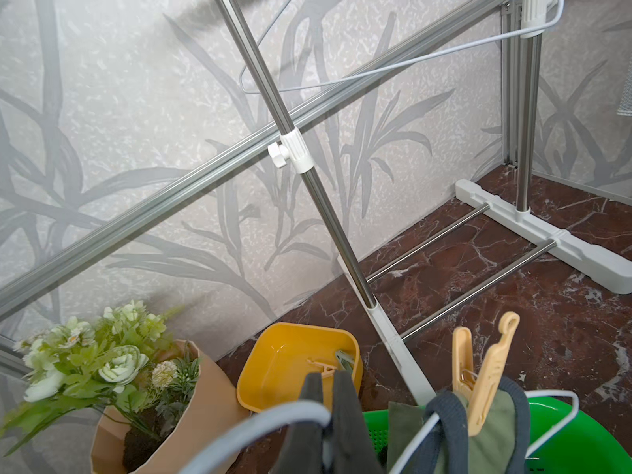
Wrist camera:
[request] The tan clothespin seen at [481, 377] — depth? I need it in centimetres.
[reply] about 15.4 cm
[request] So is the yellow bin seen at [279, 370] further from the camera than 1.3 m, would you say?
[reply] no
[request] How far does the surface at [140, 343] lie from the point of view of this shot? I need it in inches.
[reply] about 17.2 in
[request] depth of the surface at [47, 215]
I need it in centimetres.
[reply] about 46.4 cm
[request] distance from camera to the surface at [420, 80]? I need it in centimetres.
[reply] about 58.7 cm
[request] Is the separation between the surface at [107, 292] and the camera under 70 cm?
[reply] yes
